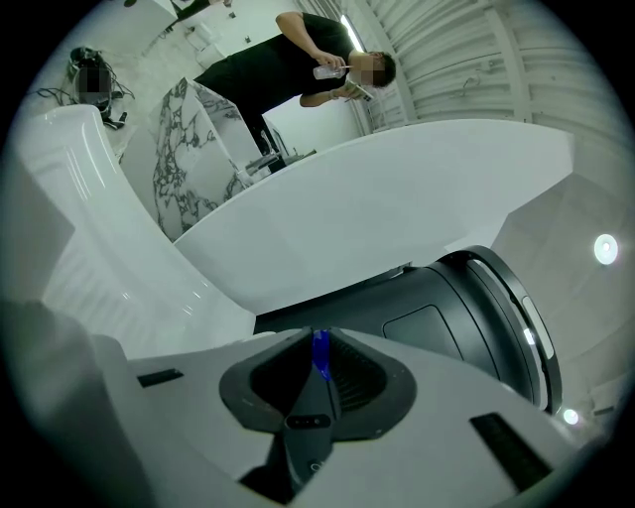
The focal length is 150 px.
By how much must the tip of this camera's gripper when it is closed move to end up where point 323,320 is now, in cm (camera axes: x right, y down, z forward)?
(1.5, 10.3, 22.3)

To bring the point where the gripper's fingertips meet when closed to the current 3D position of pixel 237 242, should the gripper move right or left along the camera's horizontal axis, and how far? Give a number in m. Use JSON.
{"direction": "left", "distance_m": 0.124}

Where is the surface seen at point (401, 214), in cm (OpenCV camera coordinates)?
(13.0, -6.3, 22.1)

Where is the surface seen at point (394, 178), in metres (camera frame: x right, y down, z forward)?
(0.103, -0.106, 0.185)

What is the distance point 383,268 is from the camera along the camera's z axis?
0.953 ft

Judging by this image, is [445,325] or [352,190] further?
[445,325]

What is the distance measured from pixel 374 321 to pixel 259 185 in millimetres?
322

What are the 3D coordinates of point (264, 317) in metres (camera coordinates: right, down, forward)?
(-0.157, 0.179, 0.385)

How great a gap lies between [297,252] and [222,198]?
413 mm

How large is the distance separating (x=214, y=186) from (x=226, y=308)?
0.419 metres

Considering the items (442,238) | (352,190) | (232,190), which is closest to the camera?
(352,190)

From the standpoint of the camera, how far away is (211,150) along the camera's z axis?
351 mm

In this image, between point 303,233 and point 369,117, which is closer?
point 303,233

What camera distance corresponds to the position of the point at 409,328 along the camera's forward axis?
252 mm

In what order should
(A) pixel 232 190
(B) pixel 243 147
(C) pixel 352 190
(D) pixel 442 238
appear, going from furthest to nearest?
(B) pixel 243 147 → (A) pixel 232 190 → (D) pixel 442 238 → (C) pixel 352 190

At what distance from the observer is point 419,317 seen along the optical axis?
0.850 feet

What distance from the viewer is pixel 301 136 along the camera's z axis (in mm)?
2465

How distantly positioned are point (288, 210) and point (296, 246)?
0.199ft

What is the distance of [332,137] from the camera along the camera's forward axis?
2523 millimetres

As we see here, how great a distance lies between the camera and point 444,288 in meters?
0.274

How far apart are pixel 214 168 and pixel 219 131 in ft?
1.627

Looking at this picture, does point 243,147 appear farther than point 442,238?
Yes

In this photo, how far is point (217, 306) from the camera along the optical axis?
224 millimetres

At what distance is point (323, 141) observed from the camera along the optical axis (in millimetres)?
2550

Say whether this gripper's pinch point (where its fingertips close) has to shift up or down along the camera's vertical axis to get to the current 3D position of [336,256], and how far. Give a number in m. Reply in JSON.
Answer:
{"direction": "up", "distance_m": 0.048}

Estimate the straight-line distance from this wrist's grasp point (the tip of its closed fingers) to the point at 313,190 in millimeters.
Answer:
158

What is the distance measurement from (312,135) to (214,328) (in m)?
3.338
